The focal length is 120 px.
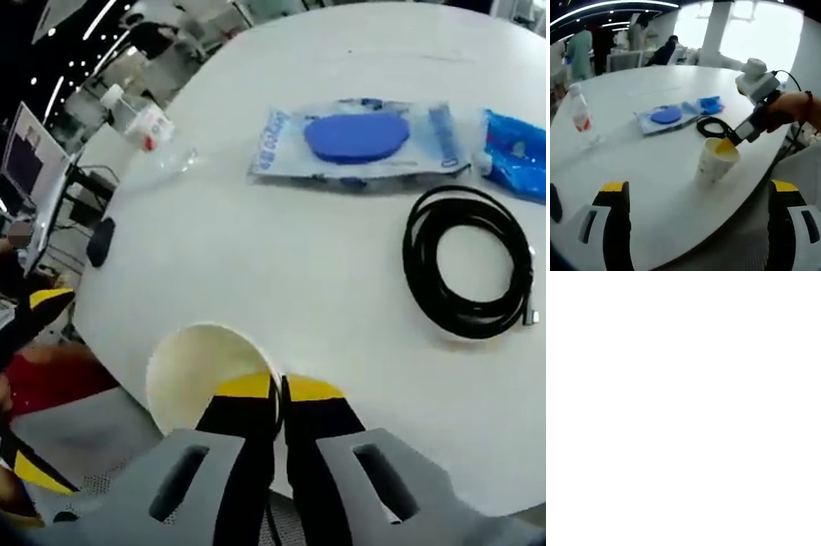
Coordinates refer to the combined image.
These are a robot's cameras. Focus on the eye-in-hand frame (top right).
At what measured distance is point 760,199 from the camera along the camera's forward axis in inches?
8.34

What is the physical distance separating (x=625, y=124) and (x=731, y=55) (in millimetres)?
2823

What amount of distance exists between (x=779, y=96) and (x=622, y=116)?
17.33 inches

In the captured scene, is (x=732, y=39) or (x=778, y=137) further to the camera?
(x=732, y=39)

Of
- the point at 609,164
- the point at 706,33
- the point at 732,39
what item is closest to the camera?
the point at 609,164

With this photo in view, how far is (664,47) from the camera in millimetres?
1819

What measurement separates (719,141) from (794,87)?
7.548 feet

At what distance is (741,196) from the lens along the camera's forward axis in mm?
220

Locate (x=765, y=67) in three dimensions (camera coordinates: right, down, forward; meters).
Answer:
(0.134, -0.116, 0.145)

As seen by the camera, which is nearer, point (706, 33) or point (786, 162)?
point (786, 162)

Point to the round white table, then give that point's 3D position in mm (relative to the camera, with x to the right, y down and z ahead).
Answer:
(642, 164), at (-100, 66, 257)

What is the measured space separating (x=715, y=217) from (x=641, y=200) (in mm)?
145

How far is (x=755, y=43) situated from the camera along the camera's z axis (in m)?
1.58

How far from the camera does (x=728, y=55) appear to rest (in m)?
2.21

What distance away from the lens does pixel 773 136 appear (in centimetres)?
41.0

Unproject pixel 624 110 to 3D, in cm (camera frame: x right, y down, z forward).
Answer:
(-23.1, -8.9, 40.1)

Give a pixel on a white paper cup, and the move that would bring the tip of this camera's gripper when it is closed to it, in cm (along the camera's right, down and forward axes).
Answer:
(715, 162), offset (3.8, -0.2, 6.7)

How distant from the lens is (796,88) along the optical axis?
1.30 metres

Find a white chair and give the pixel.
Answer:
(812, 169)

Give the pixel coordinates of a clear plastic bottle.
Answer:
[581, 115]

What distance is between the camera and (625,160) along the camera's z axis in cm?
25.6
